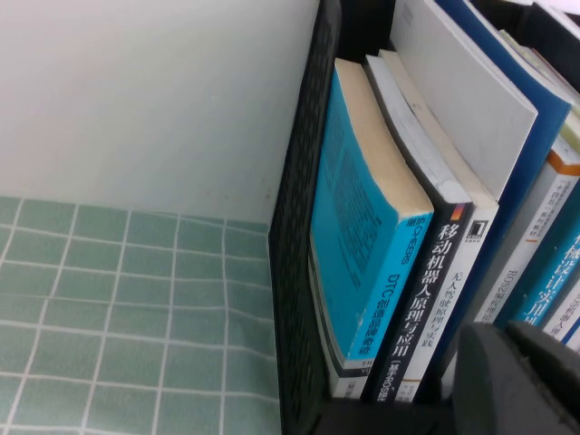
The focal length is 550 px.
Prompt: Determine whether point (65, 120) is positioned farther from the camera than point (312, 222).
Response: Yep.

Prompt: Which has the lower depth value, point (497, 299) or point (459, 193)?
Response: Point (459, 193).

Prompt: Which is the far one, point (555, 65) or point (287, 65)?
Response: Point (287, 65).

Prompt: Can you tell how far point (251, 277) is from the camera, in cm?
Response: 58.4 cm.

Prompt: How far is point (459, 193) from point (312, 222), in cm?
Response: 17.4 cm.

